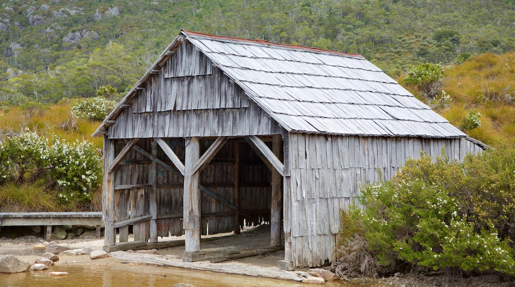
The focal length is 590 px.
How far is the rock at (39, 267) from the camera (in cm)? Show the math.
Edge pixels: (30, 267), (48, 267)
True size ≈ 37.9 cm
Size in pixels = 48 - 30 = 18 px
Distance from the camera = focal length × true size / size in pixels = 590 × 37.9 / 18 = 1242.3 cm
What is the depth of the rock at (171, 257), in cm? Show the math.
Edge pixels: (164, 256), (179, 256)
True size ≈ 34.1 cm
Size in pixels = 179 - 164 = 15 px
Distance from the camera = focal length × true size / size in pixels = 590 × 34.1 / 15 = 1341.3 cm
